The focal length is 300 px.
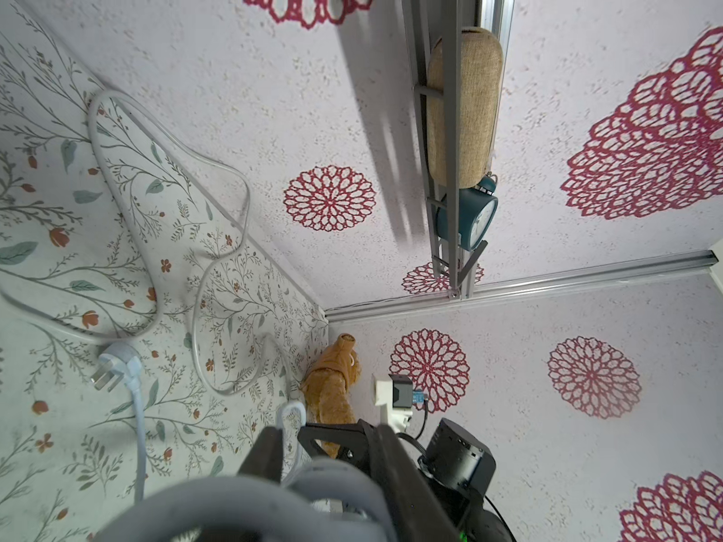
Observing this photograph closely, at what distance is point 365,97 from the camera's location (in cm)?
39.2

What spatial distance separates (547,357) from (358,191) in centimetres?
62.8

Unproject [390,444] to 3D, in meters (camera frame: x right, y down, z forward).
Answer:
(0.007, 0.043, 0.083)

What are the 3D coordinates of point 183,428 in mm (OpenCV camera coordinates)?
(-207, 171, 335)

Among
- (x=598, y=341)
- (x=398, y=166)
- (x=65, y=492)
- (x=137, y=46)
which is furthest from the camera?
(x=598, y=341)

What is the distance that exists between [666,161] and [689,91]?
13.2 centimetres

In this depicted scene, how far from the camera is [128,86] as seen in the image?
33.5 cm

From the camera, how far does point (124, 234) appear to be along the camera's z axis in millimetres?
301

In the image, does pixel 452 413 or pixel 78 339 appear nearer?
pixel 78 339

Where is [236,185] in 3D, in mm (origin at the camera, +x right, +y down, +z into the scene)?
(-215, -136, 498)

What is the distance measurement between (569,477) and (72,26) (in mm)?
1063

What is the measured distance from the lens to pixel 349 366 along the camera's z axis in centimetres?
73.6

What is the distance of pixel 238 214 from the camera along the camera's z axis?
550mm

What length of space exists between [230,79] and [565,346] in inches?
34.84

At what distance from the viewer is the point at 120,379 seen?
0.898 ft

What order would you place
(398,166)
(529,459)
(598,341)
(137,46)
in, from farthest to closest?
(598,341)
(529,459)
(398,166)
(137,46)

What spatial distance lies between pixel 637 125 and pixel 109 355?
0.700 metres

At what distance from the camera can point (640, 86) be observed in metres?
0.409

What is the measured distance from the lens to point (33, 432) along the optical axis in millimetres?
205

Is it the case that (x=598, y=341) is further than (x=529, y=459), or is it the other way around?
(x=598, y=341)

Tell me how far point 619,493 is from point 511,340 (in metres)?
0.327

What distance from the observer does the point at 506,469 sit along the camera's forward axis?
72.5 cm

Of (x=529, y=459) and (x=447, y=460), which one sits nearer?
(x=447, y=460)
